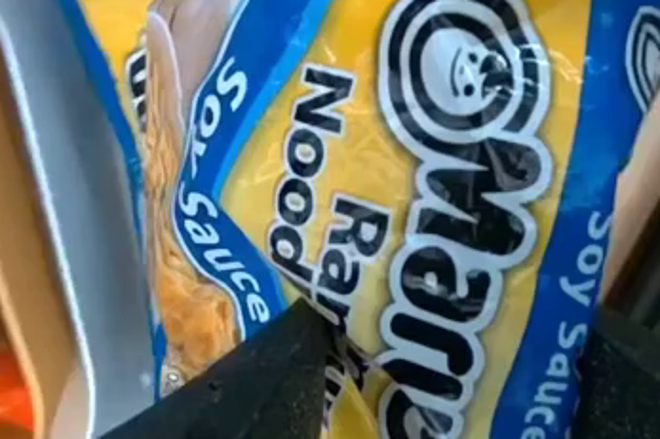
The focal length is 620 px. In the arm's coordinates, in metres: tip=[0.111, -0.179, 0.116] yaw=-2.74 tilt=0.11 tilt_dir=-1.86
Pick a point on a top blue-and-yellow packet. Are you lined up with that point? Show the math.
Top blue-and-yellow packet: pixel (413, 132)
Where the gripper would land: (436, 333)
Offset right in the image ≈ -0.007 m
Offset up in the image ≈ 0.037 m
Image right, in the arm's axes = (cos(yaw), sin(yaw)) = (cos(-2.74), sin(-2.74)) = (-0.920, -0.391)
Image up, in the arm's axes = (-sin(yaw), cos(yaw)) = (0.391, -0.920)
Move = offset right × image right + offset up × image up = -0.007 × (-0.920, -0.391) + 0.037 × (0.391, -0.920) = (0.021, -0.031) m
Target = tip + move = (0.111, -0.179) + (0.021, -0.031) = (0.132, -0.210) m
Length of the move = √(0.021² + (-0.031)²) = 0.037 m
Lined up (within 0.02 m)? 0.037 ≥ 0.02, so no
